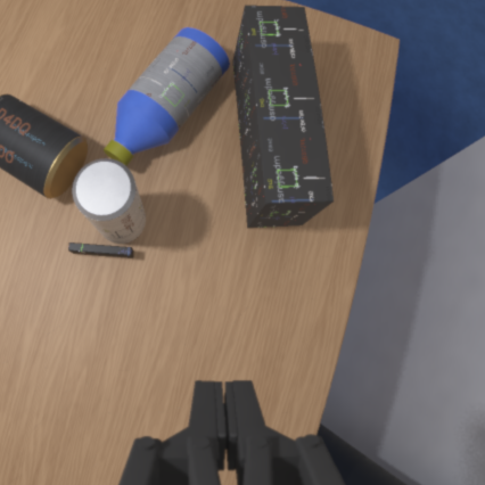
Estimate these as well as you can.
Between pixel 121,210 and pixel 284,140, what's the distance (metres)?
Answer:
approximately 0.15 meters
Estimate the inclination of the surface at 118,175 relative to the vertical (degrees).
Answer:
approximately 89 deg
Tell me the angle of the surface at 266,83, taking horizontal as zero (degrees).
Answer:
approximately 0 deg
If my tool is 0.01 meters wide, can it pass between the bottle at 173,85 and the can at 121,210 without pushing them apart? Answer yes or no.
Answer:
yes
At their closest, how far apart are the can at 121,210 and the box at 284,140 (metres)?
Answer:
approximately 0.11 meters
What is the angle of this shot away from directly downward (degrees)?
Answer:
approximately 11 deg
